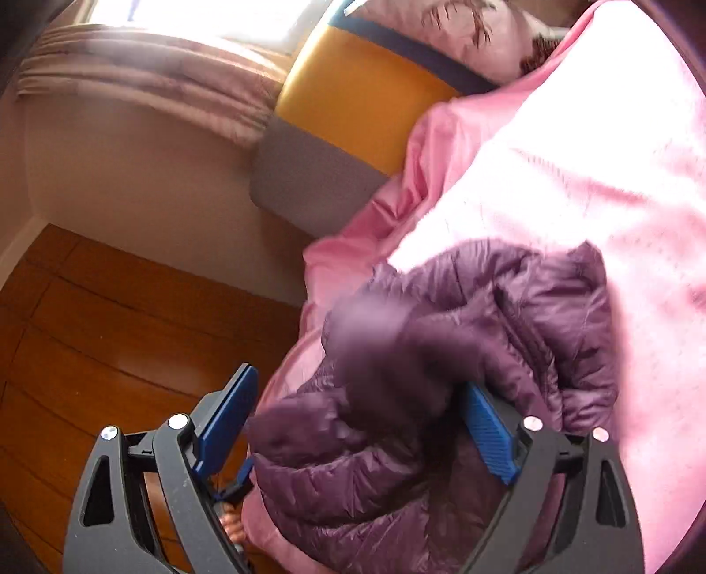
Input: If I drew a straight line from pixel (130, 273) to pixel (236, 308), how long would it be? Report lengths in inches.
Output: 28.9 in
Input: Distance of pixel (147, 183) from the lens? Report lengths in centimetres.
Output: 97.3 cm
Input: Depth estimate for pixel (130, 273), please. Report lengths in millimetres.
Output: 1180 mm
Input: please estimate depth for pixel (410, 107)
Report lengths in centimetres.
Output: 66.9 cm
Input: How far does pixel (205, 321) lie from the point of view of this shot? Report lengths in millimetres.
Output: 1402 mm
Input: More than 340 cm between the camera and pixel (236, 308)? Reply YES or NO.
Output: NO
